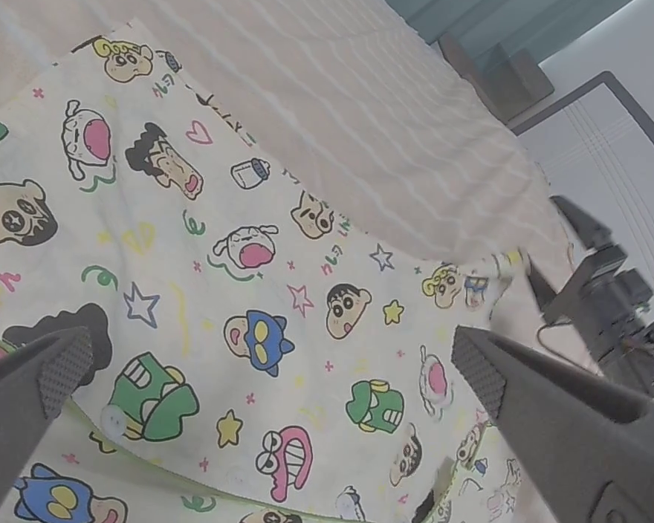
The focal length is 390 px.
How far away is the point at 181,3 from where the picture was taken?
308 mm

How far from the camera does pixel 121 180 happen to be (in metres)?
0.211

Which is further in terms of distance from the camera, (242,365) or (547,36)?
(547,36)

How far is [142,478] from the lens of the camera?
175 millimetres

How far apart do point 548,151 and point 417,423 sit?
1.143 metres

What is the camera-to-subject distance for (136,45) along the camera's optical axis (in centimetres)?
24.3

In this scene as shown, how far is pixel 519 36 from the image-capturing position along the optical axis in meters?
1.353

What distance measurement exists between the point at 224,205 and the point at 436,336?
0.821 feet

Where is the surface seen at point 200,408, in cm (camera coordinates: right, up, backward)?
(-6.8, -8.5, -21.2)

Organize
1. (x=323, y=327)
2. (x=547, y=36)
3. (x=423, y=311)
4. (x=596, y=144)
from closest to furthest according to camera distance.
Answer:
(x=323, y=327) < (x=423, y=311) < (x=596, y=144) < (x=547, y=36)

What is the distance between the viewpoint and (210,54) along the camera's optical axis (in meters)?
0.317

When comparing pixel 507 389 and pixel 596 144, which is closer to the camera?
pixel 507 389

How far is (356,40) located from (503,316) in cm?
51.3

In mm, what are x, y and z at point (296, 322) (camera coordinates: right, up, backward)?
(-21, -45, -290)

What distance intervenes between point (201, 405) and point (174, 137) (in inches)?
7.05

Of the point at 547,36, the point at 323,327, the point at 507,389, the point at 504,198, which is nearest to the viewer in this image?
the point at 507,389

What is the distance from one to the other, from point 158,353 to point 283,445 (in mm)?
105

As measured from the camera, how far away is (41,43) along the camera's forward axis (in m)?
0.186

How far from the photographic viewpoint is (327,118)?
43.4 centimetres

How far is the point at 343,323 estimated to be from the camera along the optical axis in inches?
12.85

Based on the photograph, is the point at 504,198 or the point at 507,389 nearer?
the point at 507,389

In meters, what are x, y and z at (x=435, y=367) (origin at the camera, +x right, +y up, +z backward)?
(0.105, -0.105, -0.383)

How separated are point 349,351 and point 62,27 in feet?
1.101
